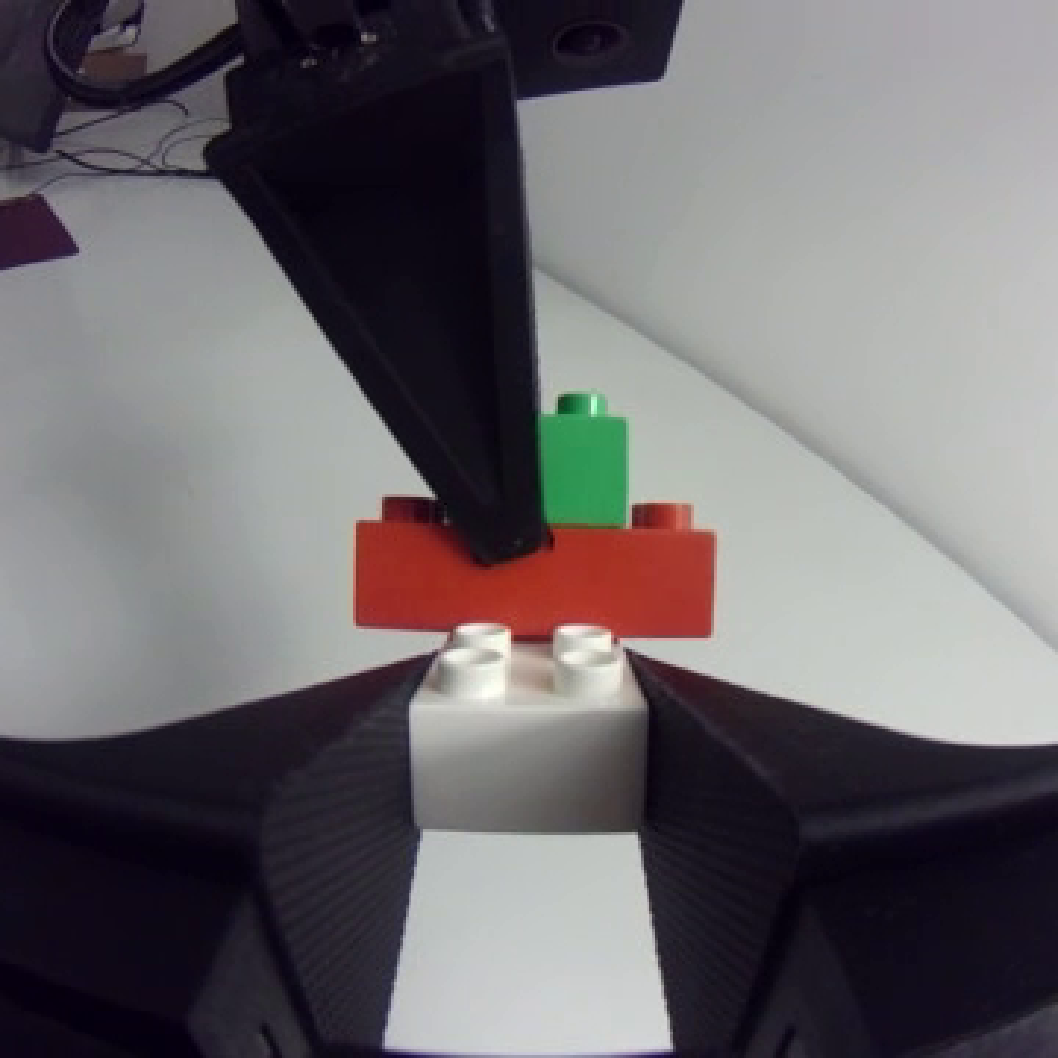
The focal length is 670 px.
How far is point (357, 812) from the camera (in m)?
0.061
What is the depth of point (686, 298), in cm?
73.1
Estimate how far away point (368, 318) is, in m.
0.099
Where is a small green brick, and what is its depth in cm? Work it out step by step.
Location: (580, 436)
Edges: (583, 395), (583, 524)
Apparent size = 524 - 395 = 129 px
Real size ≈ 2.2 cm
Depth = focal length · real size / apparent size = 670 · 2.2 / 129 = 11.4 cm
